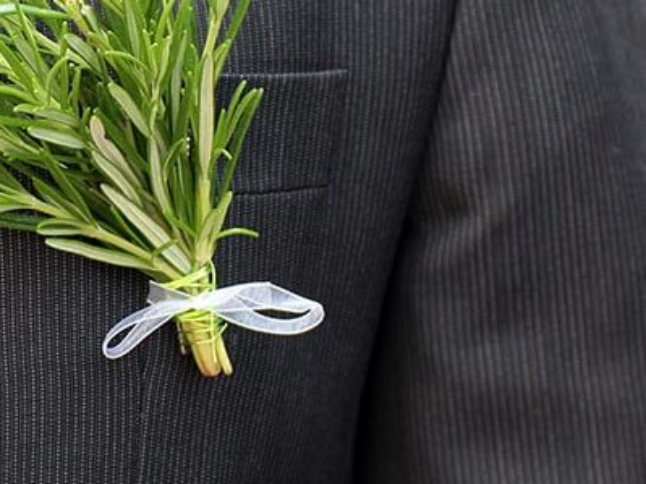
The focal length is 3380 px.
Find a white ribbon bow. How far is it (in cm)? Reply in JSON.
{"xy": [221, 303], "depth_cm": 80.4}
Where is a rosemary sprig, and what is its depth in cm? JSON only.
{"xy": [101, 57], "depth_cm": 77.6}
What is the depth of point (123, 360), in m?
0.82
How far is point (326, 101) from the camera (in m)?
0.84
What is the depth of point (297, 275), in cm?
84.3
